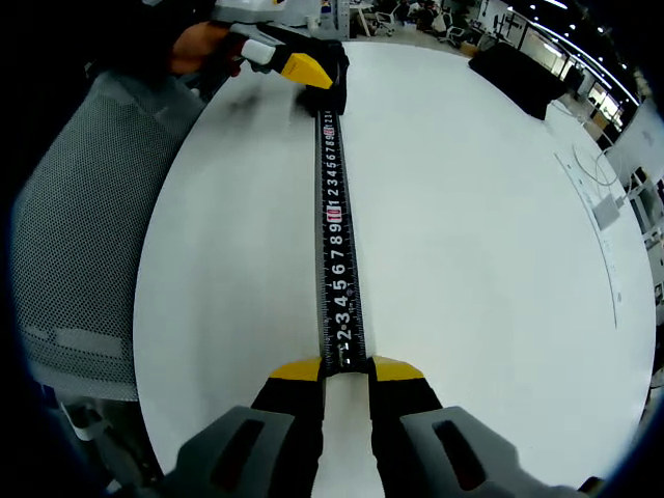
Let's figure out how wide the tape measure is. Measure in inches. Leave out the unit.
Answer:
0.9
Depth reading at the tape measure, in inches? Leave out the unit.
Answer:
5.0
